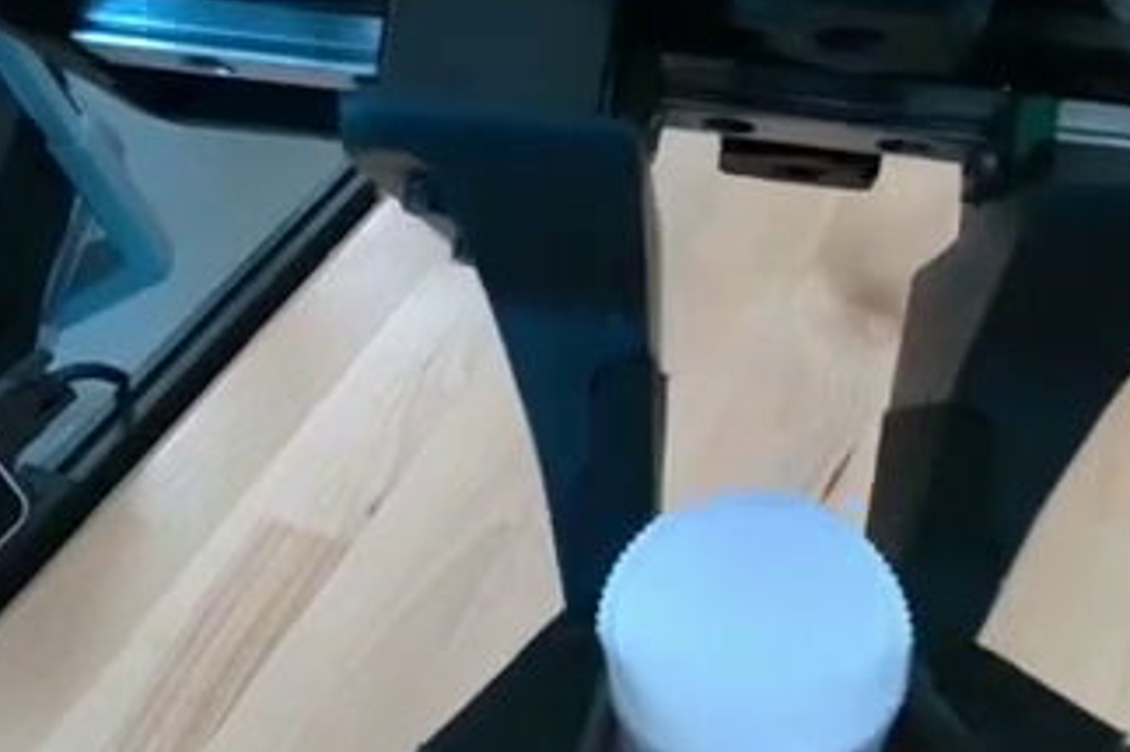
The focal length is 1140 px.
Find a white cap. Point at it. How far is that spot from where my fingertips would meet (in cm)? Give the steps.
Where the fingertips would meet: at (751, 658), depth ≈ 10.9 cm
White cap: at (757, 631), depth ≈ 9.0 cm
Forward = object depth - fingertip depth = 9.0 - 10.9 = -1.9 cm
Right of the fingertips ≈ -0.1 cm
Down from the fingertips ≈ -0.5 cm
Distance = √(forward² + right² + down²) = √((-1.9)² + (-0.1)² + (-0.5)²) = 2.0 cm
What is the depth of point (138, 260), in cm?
104.4
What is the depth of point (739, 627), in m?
0.091
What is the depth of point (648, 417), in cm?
12.0
